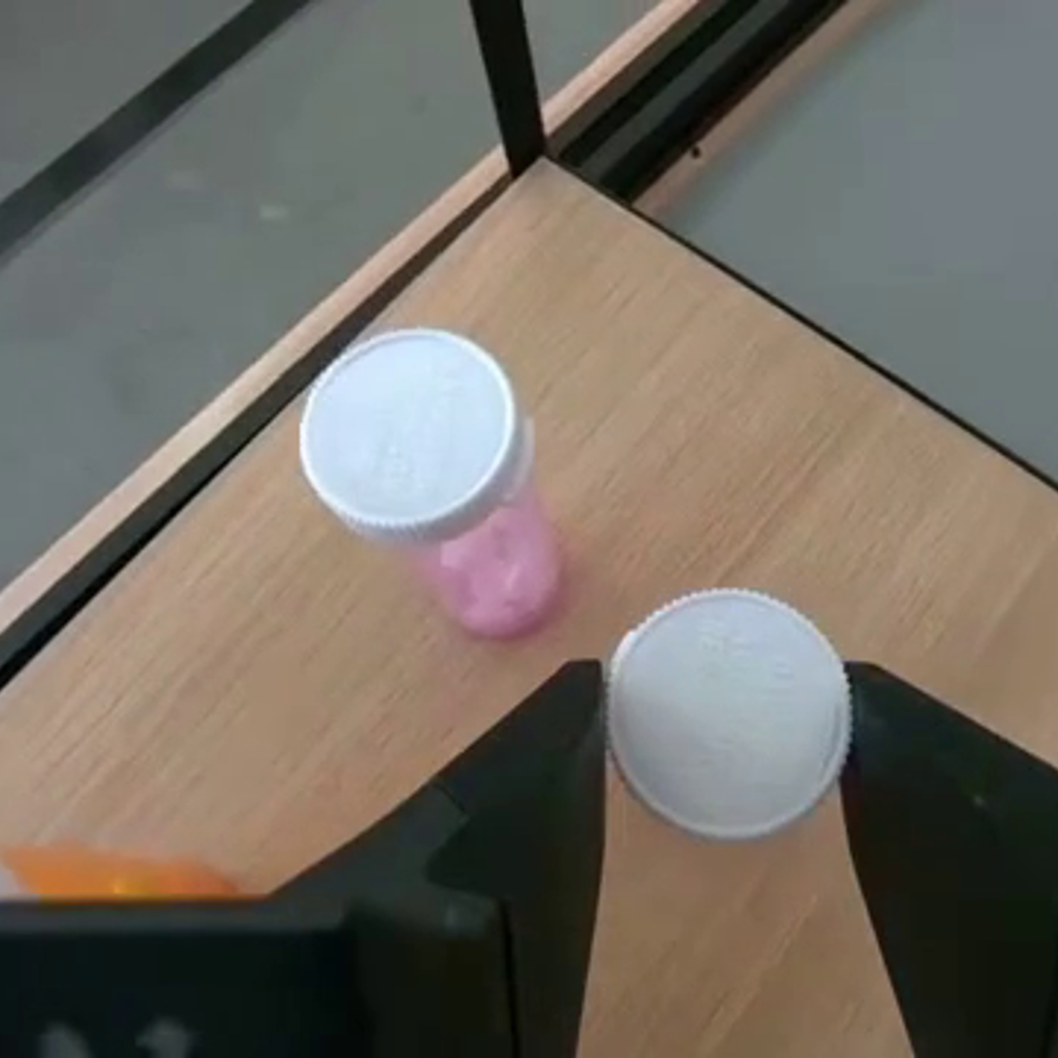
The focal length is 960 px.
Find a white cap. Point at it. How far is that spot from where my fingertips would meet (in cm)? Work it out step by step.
Where the fingertips would meet: at (725, 704), depth ≈ 11.0 cm
White cap: at (730, 689), depth ≈ 10.7 cm
Forward = object depth - fingertip depth = 10.7 - 11.0 = -0.3 cm
Right of the fingertips ≈ 0.0 cm
Down from the fingertips ≈ -0.2 cm
Distance = sqrt(forward^2 + right^2 + down^2) = sqrt((-0.3)^2 + 0.0^2 + (-0.2)^2) = 0.4 cm
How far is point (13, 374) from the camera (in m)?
1.143
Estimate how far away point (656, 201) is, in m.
0.256
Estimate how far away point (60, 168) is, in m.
1.241
